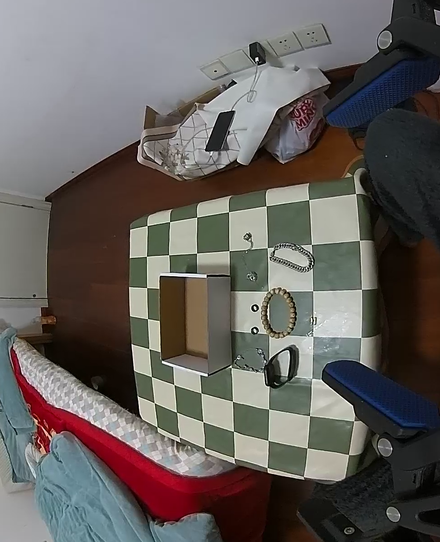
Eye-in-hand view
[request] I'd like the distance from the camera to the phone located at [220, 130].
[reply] The range from the camera to the phone located at [220, 130] is 855 mm.
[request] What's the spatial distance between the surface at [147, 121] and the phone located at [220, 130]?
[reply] From the surface at [147, 121] to the phone located at [220, 130] it is 295 mm.
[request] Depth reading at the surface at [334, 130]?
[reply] The depth of the surface at [334, 130] is 832 mm.
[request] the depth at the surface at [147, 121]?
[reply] From the lens, the surface at [147, 121] is about 917 mm away.
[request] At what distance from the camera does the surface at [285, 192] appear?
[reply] The estimated depth of the surface at [285, 192] from the camera is 472 mm.
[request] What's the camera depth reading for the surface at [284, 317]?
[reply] The photo places the surface at [284, 317] at a depth of 471 mm.
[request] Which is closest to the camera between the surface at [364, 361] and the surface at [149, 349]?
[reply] In the comparison between the surface at [364, 361] and the surface at [149, 349], the closer to the camera is the surface at [364, 361].
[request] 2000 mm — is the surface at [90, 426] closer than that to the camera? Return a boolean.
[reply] true
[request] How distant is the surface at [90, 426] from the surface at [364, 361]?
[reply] The real-world distance between the surface at [364, 361] and the surface at [90, 426] is approximately 952 mm.
